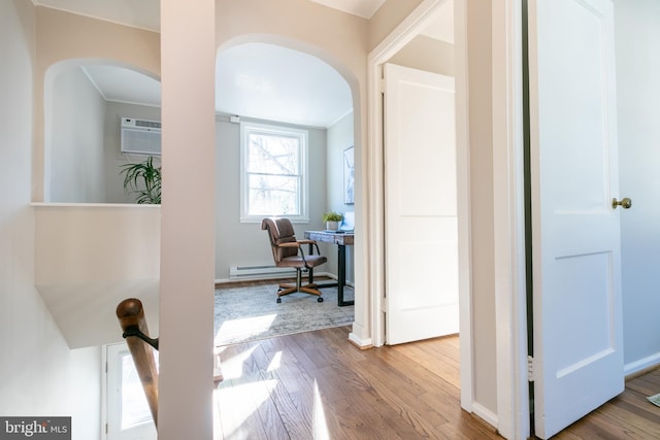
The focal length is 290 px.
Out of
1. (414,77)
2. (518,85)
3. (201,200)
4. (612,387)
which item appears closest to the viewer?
(201,200)

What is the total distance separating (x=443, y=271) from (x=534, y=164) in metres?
1.24

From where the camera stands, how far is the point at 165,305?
784 mm

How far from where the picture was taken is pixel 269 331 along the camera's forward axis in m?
2.34

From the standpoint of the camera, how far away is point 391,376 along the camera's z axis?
1624 millimetres

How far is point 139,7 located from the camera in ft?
5.49

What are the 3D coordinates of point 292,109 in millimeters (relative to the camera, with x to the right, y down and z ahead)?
(-522, -1529, 3973)

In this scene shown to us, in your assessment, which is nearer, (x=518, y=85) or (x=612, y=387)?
(x=518, y=85)

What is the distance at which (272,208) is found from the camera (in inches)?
177

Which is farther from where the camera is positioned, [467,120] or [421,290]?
[421,290]

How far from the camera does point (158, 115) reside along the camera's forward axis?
3.89 meters

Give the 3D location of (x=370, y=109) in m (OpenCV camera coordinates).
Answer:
(0.29, -0.79, 2.04)

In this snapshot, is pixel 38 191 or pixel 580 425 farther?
pixel 38 191

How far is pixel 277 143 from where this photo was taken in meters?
4.55

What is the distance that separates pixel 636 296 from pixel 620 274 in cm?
37

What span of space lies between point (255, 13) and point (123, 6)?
2.43ft

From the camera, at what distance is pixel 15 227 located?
1425 mm

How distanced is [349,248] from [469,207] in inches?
111

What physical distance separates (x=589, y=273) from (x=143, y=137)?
4417 mm

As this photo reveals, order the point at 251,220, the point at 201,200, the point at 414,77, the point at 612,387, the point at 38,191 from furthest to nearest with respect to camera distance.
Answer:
the point at 251,220 > the point at 414,77 > the point at 38,191 > the point at 612,387 > the point at 201,200

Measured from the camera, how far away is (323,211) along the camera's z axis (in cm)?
477

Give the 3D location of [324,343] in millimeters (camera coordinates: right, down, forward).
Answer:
(-41, 899, 2084)

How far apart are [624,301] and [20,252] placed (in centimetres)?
317
